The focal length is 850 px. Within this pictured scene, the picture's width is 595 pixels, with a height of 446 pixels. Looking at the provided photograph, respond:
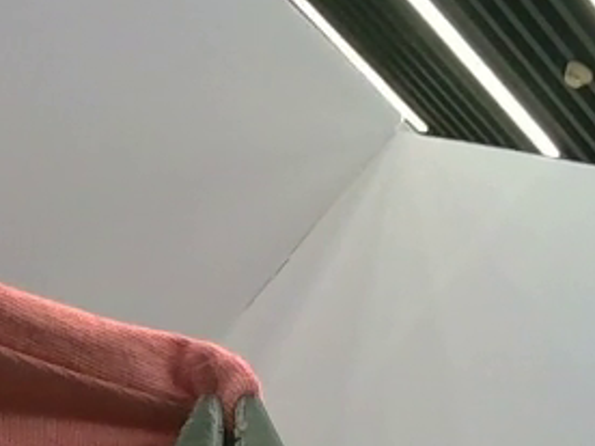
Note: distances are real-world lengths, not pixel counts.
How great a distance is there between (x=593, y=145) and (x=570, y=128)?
0.373ft

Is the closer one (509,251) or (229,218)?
(509,251)

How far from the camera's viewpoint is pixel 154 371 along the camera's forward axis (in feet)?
0.483

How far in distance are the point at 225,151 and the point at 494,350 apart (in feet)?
1.216

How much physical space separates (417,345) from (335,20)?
11.826ft

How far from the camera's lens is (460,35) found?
3.458 meters

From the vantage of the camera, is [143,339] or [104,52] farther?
[104,52]

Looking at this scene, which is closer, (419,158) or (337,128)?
(419,158)

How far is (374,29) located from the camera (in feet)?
12.761

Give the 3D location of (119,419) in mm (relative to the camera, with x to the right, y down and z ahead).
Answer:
(-32, 35, 148)

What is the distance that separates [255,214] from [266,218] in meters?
0.012

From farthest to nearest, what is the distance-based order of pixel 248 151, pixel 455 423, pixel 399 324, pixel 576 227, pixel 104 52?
pixel 248 151 → pixel 104 52 → pixel 399 324 → pixel 576 227 → pixel 455 423

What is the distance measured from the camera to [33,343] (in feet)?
0.472

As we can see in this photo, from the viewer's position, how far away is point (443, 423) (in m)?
0.529

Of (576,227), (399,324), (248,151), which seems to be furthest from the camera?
(248,151)

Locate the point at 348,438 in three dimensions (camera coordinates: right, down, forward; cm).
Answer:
(3.5, 15.2, 58.8)

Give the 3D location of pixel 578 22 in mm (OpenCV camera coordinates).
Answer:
(919, -651, 2917)

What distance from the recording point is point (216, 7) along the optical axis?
79.2 centimetres

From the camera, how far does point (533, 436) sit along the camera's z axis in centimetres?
47.0

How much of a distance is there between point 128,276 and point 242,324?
123mm

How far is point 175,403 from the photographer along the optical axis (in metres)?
0.147

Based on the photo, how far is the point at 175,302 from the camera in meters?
0.829
